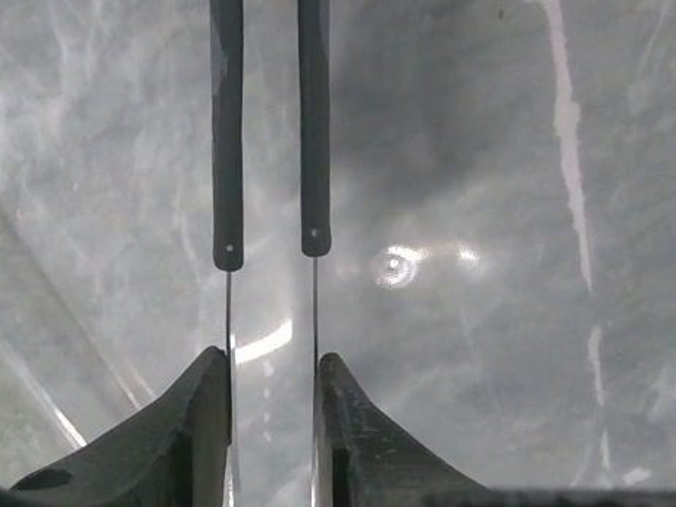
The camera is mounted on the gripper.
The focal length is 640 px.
The camera is separated from the spot at <664, 294> by 7 inches.
Between the spot at <149, 426> and the spot at <203, 16>, the one closer to the camera is the spot at <149, 426>.
Seen from the camera, of the spot at <38, 156> and the spot at <653, 24> the further one is the spot at <38, 156>.
The camera sees the spot at <616, 143> at a depth of 6 inches.
